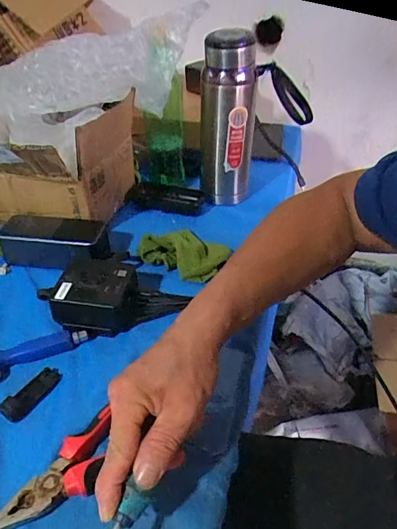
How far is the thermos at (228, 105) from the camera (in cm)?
60.4
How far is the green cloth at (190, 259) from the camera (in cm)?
54.3
